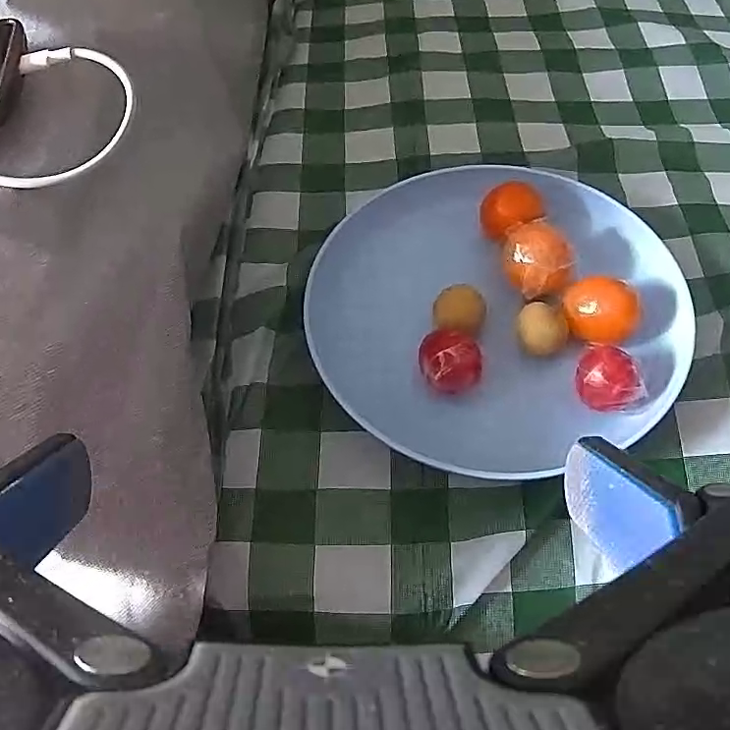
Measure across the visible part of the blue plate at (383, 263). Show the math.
Actual size ≈ 19.3 cm
Edge pixels: (305, 293), (693, 352)
Size in pixels = √((693 - 305)² + (352 - 293)²) = 392 px
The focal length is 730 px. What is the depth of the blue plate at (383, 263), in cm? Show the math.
Distance from the camera = focal length · actual size / size in pixels = 730 · 19.3 / 392 = 35.9 cm
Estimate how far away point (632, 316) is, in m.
0.334
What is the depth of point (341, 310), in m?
0.362
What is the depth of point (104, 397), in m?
0.252
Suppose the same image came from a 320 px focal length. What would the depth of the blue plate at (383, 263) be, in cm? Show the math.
Distance from the camera = focal length · actual size / size in pixels = 320 · 19.3 / 392 = 15.8 cm
